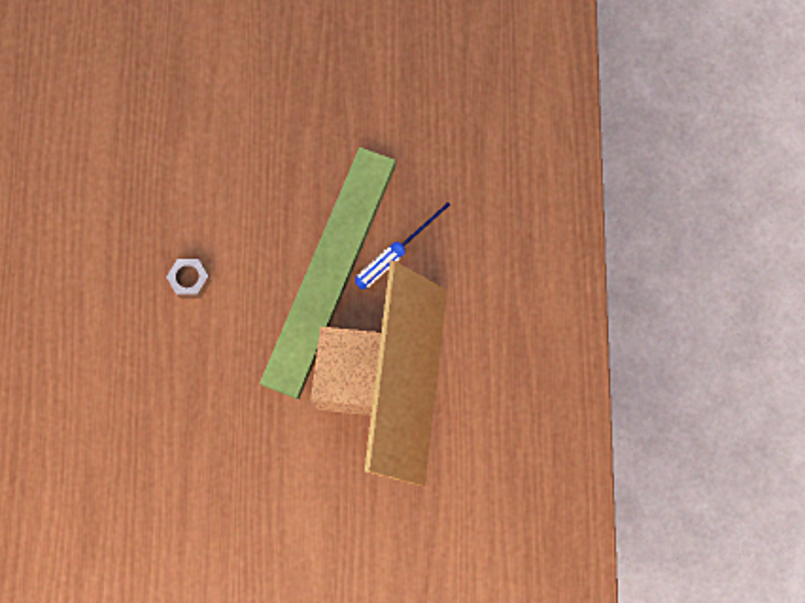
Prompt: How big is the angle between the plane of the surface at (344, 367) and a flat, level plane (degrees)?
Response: 0°

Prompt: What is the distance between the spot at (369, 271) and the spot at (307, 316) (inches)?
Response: 2.7 inches

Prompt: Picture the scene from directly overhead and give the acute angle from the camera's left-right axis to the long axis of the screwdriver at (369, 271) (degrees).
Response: 43°

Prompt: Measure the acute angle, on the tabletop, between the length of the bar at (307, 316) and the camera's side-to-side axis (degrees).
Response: 68°

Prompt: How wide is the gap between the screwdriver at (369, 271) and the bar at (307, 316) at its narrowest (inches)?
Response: 0.2 inches

